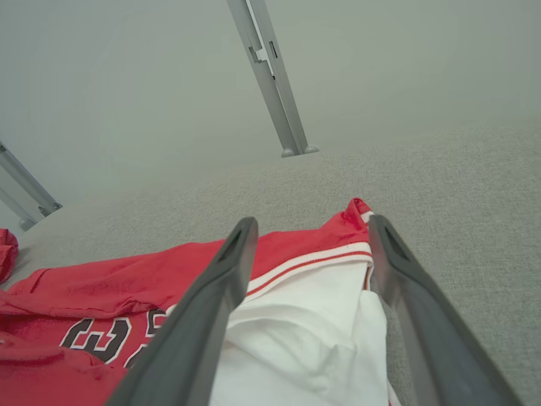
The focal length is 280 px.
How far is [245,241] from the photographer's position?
3.81 inches

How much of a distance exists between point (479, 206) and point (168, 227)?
345 mm

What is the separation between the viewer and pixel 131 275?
28.6 centimetres

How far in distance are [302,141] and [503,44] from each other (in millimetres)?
475

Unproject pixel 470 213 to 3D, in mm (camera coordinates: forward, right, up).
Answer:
(218, 169, -9)

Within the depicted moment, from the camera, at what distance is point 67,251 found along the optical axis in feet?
1.42

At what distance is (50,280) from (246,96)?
0.56m

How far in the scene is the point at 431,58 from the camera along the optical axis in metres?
0.54

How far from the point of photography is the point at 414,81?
0.57 meters

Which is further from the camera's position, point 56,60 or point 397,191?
point 56,60

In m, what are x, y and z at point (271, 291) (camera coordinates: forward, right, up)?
(0.216, 0.002, -0.068)

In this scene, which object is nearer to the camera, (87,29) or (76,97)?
(87,29)

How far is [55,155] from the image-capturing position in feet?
3.42

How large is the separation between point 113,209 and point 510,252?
1.789 ft

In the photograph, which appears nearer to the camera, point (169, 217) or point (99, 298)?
point (99, 298)

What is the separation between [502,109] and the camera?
0.55 meters

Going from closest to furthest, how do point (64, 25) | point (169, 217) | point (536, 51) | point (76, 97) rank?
point (169, 217) < point (536, 51) < point (64, 25) < point (76, 97)

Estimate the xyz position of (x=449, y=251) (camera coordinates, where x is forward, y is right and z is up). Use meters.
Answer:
(0.198, 0.135, -0.037)

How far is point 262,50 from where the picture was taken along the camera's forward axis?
2.109 feet

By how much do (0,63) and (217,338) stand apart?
1.19 m

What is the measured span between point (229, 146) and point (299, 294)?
2.256ft

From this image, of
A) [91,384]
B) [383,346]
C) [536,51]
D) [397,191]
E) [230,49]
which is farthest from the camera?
[230,49]

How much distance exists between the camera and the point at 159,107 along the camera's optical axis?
2.674 ft
